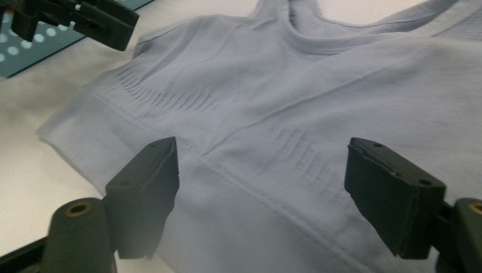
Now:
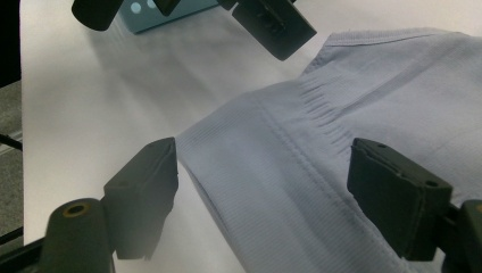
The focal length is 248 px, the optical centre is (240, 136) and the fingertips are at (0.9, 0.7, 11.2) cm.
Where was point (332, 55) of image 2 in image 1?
[141, 49]
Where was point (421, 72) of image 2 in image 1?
[188, 42]
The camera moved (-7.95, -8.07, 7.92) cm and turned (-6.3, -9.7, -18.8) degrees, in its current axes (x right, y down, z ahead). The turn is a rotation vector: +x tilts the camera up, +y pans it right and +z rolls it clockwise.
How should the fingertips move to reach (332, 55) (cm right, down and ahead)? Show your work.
Same point in image 1: (141, 49)
Lens distortion: small
With the camera's turn undone = (141, 49) rotated by (6.3, 9.7, 18.8) degrees = (220, 1)
Parallax in x = 220 - 332 = -112 px
Pixels from centre = 220 - 240 = -20 px
Depth = (focal length * move right - pixels from centre * move ahead) / parallax = (248 * (-7.95) - (-20) * 7.92) / (-112) = (-1971.6 - (-158.4)) / (-112) = -1813.2 / (-112) = 16.2 cm
Right of the camera = (x - centre x) * depth / focal length = (332 - 240) * 16.2 / 248 = 6.0 cm
Down from the camera = (y - centre y) * depth / focal length = (55 - 136) * 16.2 / 248 = -5.3 cm
Offset = (right, down, depth) - fingertips = (6.0, -5.3, 16.2) - (0.9, 0.7, 11.2) = (5.1, -6.0, 5.0) cm
Would the fingertips close on that exact spot? no
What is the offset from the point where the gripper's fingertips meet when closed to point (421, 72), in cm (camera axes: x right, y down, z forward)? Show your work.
Same point in image 1: (188, 42)
Lens distortion: small
With the camera's turn undone = (188, 42) rotated by (6.3, 9.7, 18.8) degrees = (267, 5)
Parallax in x = 267 - 421 = -154 px
Pixels from centre = 267 - 240 = 27 px
Depth = (focal length * move right - pixels from centre * move ahead) / parallax = (248 * (-7.95) - 27 * 7.92) / (-154) = (-1971.6 - 213.84) / (-154) = -2185.44 / (-154) = 14.2 cm
Right of the camera = (x - centre x) * depth / focal length = (421 - 240) * 14.2 / 248 = 10.4 cm
Down from the camera = (y - centre y) * depth / focal length = (72 - 136) * 14.2 / 248 = -3.7 cm
Offset = (right, down, depth) - fingertips = (10.4, -3.7, 14.2) - (0.9, 0.7, 11.2) = (9.5, -4.4, 3.0) cm
Would the fingertips close on that exact spot? no
